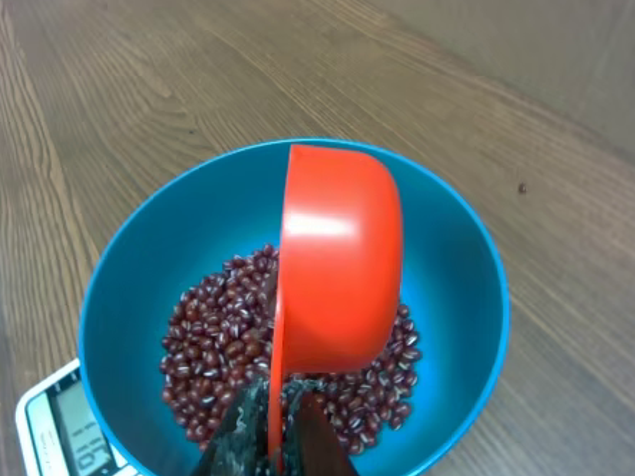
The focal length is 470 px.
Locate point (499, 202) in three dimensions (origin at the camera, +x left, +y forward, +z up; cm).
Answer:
(-12.8, 33.8, 2.5)

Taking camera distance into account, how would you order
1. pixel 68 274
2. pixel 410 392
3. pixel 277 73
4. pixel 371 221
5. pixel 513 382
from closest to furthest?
pixel 371 221 → pixel 410 392 → pixel 513 382 → pixel 68 274 → pixel 277 73

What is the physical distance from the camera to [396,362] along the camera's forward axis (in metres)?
0.22

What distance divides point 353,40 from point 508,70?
0.16 metres

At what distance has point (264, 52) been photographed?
1.615 feet

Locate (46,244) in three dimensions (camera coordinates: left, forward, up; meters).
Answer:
(0.209, 0.344, -0.005)

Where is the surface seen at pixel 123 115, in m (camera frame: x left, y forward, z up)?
(0.189, 0.441, 0.119)

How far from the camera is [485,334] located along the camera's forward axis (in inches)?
6.89

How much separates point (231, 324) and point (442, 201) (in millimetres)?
114

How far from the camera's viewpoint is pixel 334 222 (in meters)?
0.10

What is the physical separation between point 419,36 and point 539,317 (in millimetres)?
327

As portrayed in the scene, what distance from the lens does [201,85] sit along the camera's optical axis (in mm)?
462

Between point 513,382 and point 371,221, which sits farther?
point 513,382

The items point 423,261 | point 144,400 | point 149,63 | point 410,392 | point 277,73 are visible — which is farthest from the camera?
point 149,63

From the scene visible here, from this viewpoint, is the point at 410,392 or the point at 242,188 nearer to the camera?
the point at 410,392

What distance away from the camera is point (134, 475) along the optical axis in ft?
0.72

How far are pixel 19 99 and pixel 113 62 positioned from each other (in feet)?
0.35

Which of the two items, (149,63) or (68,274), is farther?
(149,63)

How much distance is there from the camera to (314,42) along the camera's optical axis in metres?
0.50

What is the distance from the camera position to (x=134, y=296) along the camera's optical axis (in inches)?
8.37

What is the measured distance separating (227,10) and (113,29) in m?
0.14

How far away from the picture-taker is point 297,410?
7.9 centimetres

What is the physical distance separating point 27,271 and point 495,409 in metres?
0.32
